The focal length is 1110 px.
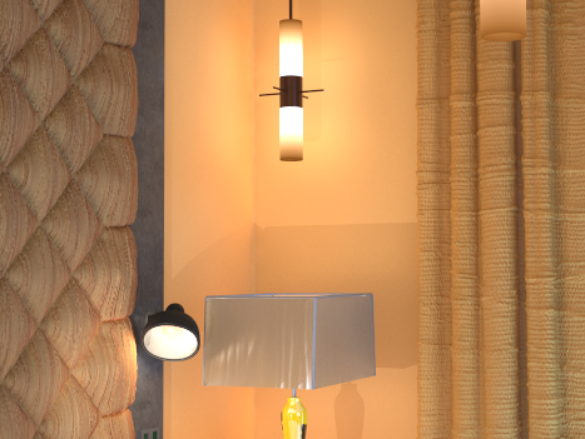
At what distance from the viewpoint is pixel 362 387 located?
424 centimetres

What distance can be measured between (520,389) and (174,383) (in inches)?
47.8

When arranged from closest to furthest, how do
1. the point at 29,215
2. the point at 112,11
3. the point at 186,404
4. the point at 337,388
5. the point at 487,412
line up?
the point at 29,215 → the point at 112,11 → the point at 487,412 → the point at 186,404 → the point at 337,388

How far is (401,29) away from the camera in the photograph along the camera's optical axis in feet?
13.9

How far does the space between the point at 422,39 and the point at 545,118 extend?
55cm

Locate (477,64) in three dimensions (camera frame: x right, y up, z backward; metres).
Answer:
(0.65, 0.55, -3.85)

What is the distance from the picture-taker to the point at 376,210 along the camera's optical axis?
13.9 ft

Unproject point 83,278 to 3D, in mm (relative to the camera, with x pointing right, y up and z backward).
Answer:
(-630, -178, -3426)

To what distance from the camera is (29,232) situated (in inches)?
126

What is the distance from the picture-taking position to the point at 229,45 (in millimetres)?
4370

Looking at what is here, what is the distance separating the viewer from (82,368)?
3411 millimetres

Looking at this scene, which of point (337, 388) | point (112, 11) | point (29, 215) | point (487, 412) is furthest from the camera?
point (337, 388)

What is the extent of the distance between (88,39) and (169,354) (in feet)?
3.47

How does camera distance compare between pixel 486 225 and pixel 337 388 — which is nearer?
pixel 486 225

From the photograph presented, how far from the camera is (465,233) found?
3.85 meters

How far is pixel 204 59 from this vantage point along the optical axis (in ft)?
13.8

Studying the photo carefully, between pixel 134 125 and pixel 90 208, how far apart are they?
14.3 inches

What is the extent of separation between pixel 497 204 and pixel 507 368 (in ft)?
1.84

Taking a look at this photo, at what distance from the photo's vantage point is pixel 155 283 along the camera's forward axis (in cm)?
380

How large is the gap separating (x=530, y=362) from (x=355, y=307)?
2.06 ft

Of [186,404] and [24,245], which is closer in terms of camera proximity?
[24,245]

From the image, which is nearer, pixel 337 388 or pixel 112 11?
pixel 112 11

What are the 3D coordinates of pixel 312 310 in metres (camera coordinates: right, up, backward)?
(0.07, -0.29, -3.59)
